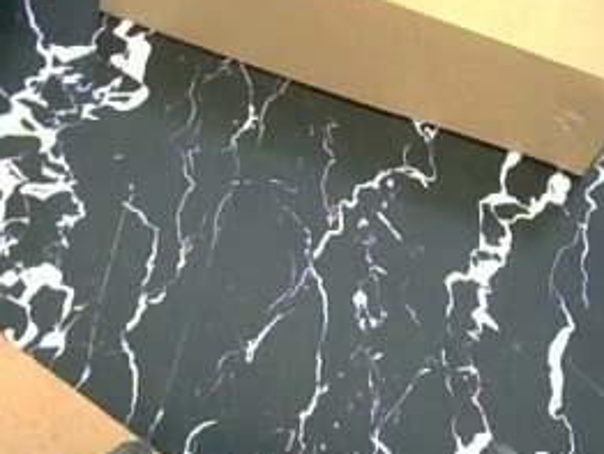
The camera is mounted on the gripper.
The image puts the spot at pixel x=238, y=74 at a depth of 463 millimetres.
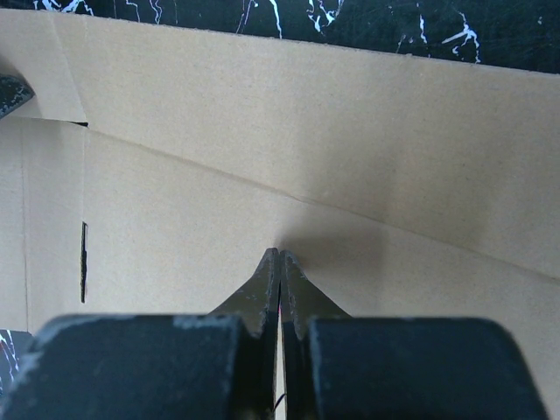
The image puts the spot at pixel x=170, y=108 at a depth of 161 millimetres.
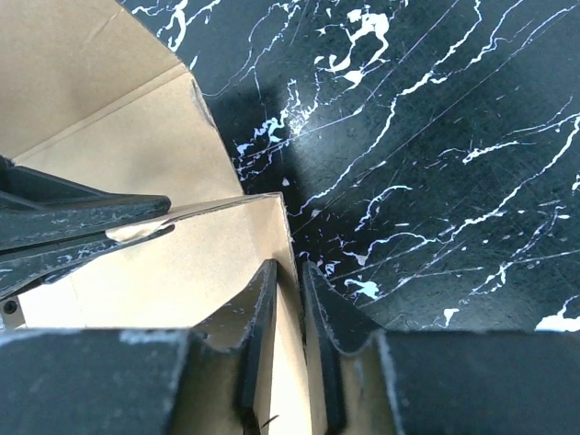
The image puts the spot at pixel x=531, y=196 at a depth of 185 millimetres.
